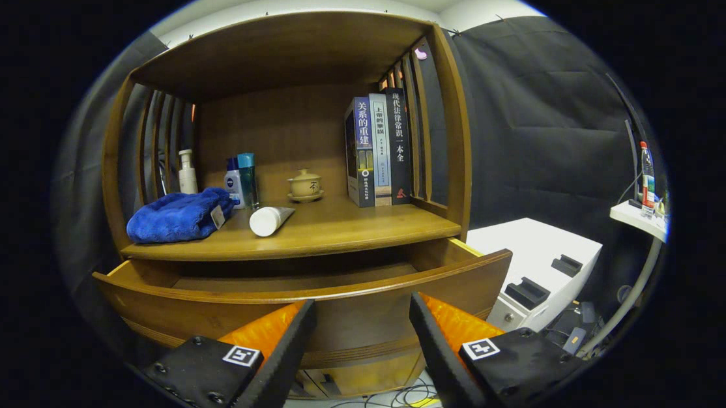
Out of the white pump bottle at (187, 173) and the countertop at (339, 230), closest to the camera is the countertop.
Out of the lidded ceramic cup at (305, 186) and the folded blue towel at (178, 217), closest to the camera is the folded blue towel.
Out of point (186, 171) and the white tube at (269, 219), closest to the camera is the white tube at (269, 219).
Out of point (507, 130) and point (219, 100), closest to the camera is point (219, 100).
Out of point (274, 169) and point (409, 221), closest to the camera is point (409, 221).
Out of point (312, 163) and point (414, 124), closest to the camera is point (414, 124).
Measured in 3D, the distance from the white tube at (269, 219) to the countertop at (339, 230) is 98 mm.
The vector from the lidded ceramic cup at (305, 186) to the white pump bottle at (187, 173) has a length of 326 mm.
